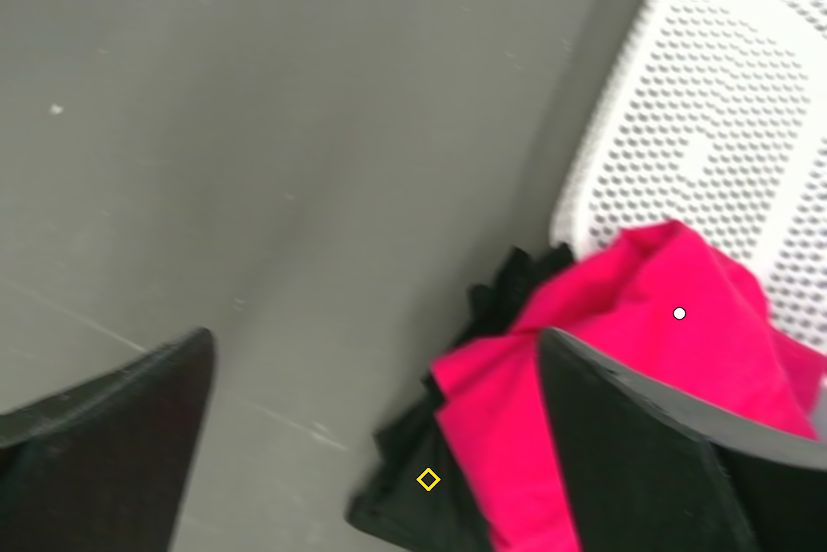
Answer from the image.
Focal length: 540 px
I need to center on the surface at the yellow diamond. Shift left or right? right
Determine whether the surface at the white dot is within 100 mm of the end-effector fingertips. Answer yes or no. no
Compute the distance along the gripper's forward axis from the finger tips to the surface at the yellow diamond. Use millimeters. 34
